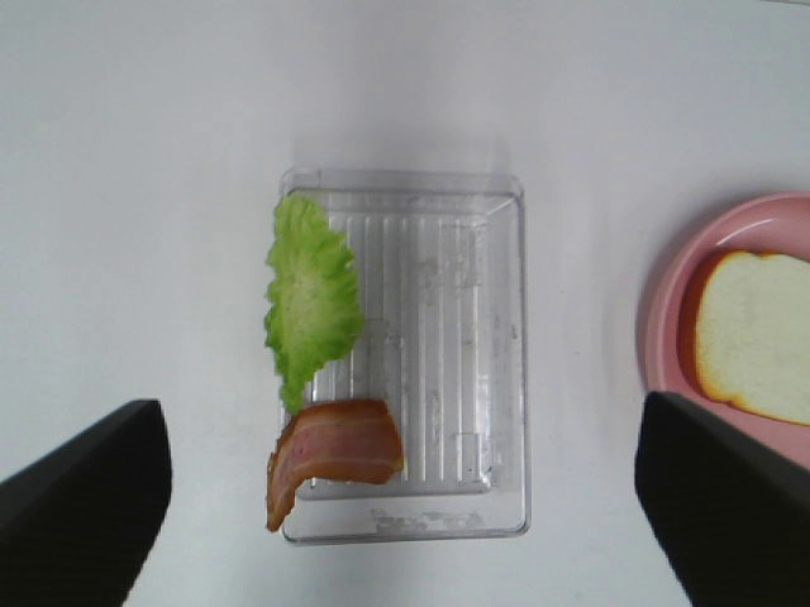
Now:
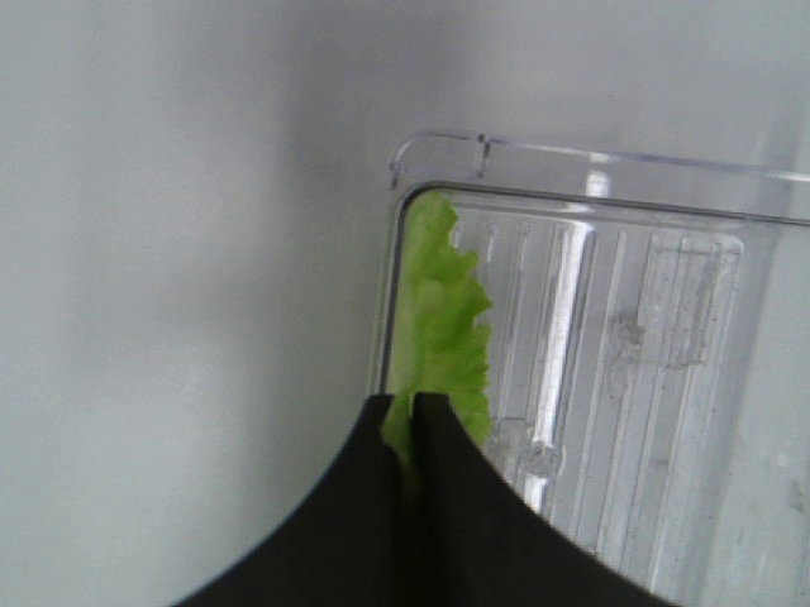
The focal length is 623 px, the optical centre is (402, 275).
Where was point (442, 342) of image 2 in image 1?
[327, 274]
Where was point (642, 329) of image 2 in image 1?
[441, 267]
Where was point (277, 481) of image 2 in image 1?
[251, 357]
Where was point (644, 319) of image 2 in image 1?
[441, 262]
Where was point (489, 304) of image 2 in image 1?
[354, 258]
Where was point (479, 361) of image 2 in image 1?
[351, 287]
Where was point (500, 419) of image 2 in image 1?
[368, 320]
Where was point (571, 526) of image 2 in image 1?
[417, 381]
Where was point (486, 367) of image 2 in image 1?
[357, 291]
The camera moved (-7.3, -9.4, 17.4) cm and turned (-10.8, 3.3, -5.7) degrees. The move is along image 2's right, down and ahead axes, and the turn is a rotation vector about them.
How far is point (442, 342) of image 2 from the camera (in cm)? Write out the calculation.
Same point in image 1: (327, 274)
Lens distortion: small
Without the rotation = (327, 274) rotated by (10.8, -3.3, 5.7) degrees = (295, 145)
Shift in y = 145 − 342 = -197 px
Pixels from centre = 145 − 275 = -130 px
Depth = (focal length × move down − pixels from centre × move ahead) / shift = (623 × (-9.4) − (-130) × 17.4) / (-197) = (-5856.2 − (-2262)) / (-197) = -3594.2 / (-197) = 18.2 cm
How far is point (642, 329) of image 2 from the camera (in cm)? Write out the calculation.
Same point in image 1: (441, 267)
Lens distortion: small
Without the rotation = (441, 267) rotated by (10.8, -3.3, 5.7) degrees = (412, 150)
Shift in x = 412 − 642 = -230 px
Pixels from centre = 412 − 402 = 10 px
Depth = (focal length × move right − pixels from centre × move ahead) / shift = (623 × (-7.3) − 10 × 17.4) / (-230) = (-4547.9 − 174) / (-230) = -4721.9 / (-230) = 20.5 cm
